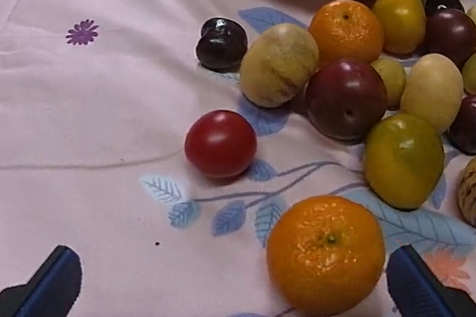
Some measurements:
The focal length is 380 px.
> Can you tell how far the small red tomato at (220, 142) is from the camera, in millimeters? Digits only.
163
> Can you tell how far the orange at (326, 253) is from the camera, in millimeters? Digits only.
122
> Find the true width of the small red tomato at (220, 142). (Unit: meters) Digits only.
0.031
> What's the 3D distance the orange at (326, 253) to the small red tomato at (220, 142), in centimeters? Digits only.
6.7
